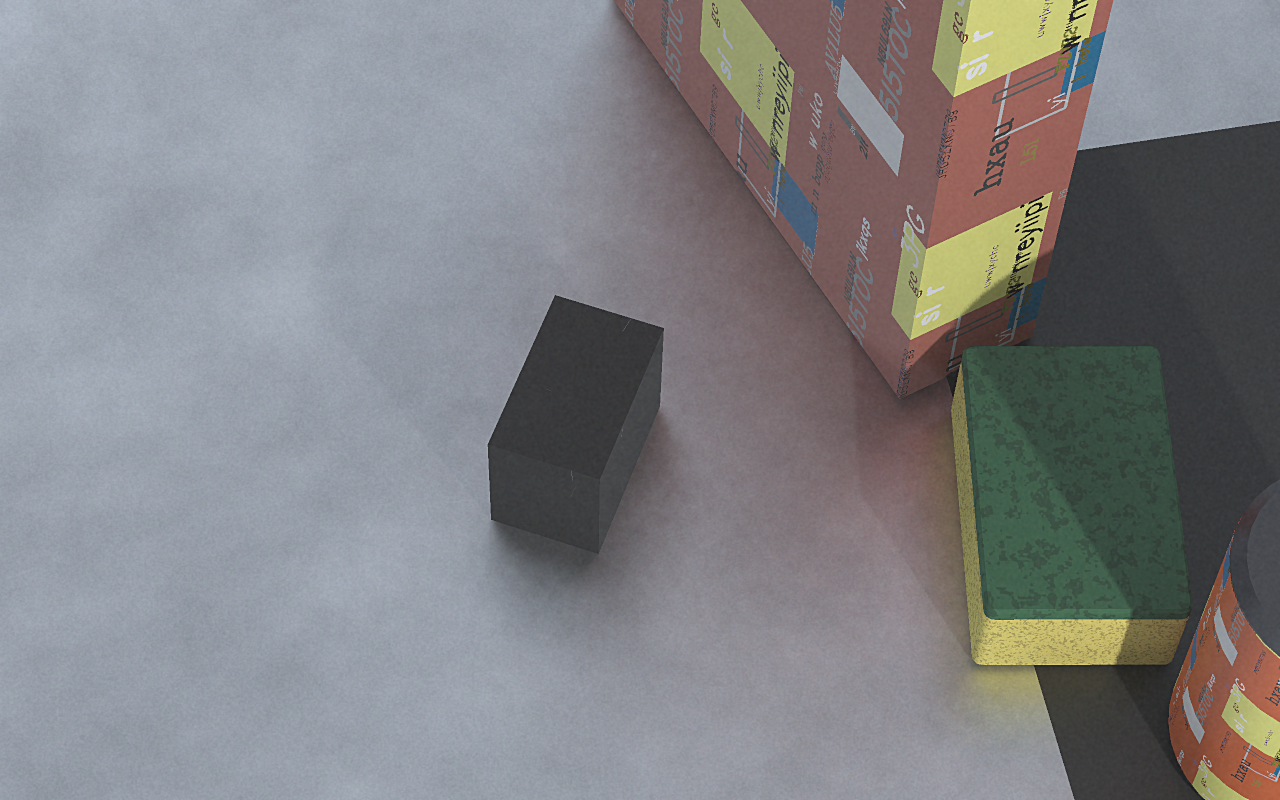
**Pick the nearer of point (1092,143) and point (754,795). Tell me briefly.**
Point (754,795), by the look of it.

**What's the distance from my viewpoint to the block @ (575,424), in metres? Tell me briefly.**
Looks like 0.919 metres.

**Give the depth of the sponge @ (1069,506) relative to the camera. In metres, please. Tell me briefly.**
Around 0.918 metres.

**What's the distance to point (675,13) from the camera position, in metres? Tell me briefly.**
1.022 metres, roughly.

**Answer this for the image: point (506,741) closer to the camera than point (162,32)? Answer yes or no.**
Yes.

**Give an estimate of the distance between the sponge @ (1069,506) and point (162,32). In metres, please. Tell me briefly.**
About 0.384 metres.

